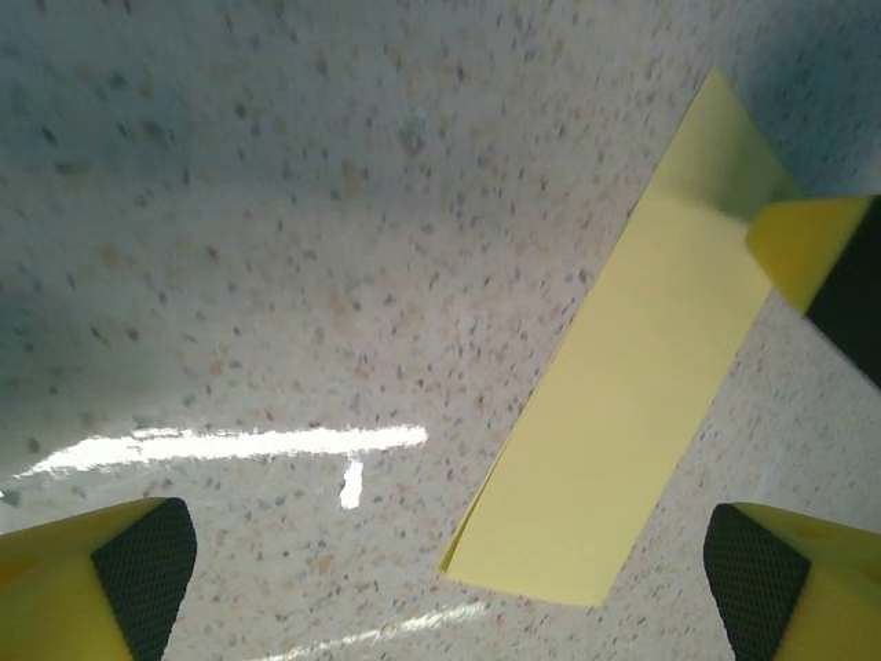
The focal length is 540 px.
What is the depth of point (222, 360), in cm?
12.2
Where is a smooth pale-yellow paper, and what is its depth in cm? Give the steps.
Pixel: (616, 409)
Opposite edges: (514, 593), (764, 141)
Size in the image = √((764 - 514)² + (593 - 141)²) = 517 px
Physical size ≈ 19.3 cm
Depth = focal length · physical size / size in the image = 540 · 19.3 / 517 = 20.2 cm
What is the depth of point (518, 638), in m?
0.209
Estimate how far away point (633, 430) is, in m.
0.209
